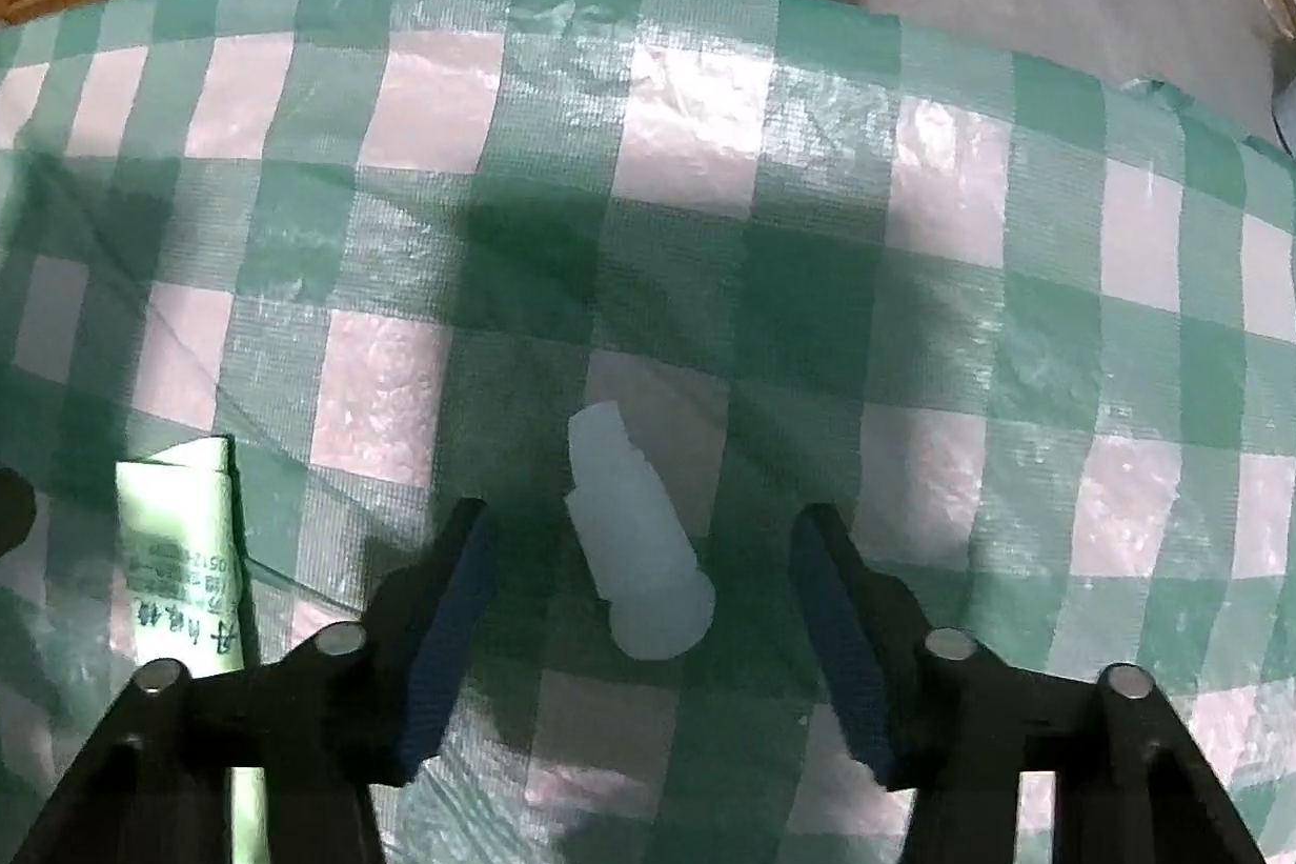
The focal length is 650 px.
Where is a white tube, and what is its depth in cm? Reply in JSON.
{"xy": [634, 538], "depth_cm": 13.0}
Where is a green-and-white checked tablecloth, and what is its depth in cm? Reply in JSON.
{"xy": [1037, 306], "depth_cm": 13.1}
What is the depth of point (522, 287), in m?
0.136
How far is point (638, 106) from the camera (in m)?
0.135
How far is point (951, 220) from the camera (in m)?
0.132
